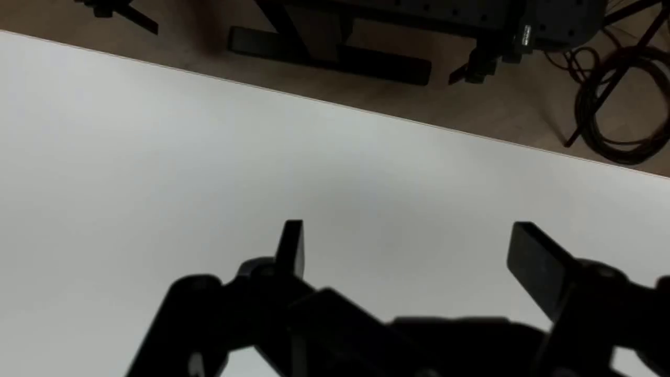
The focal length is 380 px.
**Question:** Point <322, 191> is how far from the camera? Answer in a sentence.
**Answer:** In camera coordinates, point <322, 191> has a depth of 47.3 centimeters.

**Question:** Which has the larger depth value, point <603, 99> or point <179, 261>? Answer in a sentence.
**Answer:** In this photo, of point <603, 99> and point <179, 261>, the more distant one is point <603, 99>.

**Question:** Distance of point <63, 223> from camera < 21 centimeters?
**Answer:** No

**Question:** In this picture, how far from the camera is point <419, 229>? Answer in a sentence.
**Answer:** The camera is separated from point <419, 229> by 47.6 centimeters.

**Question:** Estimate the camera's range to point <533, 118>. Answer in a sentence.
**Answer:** Point <533, 118> appears at a camera distance of 132.6 centimeters.

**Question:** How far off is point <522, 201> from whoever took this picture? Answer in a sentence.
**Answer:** The distance between the lens and point <522, 201> is 46.6 centimeters.

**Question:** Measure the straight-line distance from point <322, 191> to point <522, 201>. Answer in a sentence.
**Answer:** The vector from point <322, 191> to point <522, 201> has a length of 24.3 centimeters.

